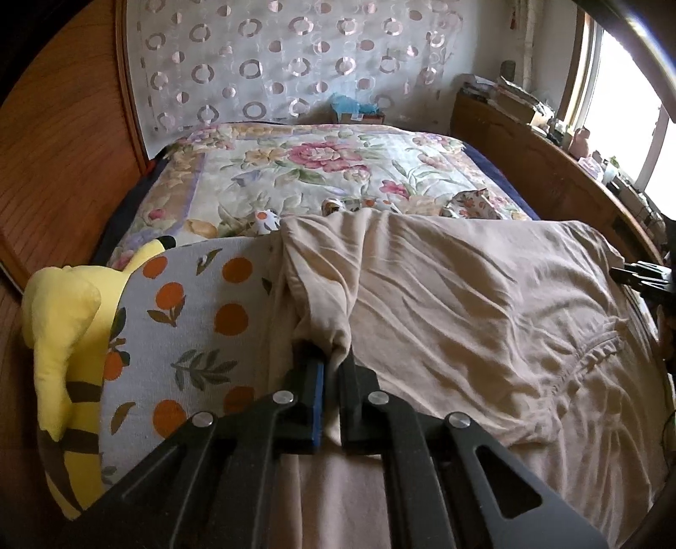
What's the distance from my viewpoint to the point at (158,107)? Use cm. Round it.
Maybe 115 centimeters.
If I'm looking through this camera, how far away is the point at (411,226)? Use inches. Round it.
7 inches from the camera.
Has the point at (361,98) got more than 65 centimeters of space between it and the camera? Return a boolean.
true
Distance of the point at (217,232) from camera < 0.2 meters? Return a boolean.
false
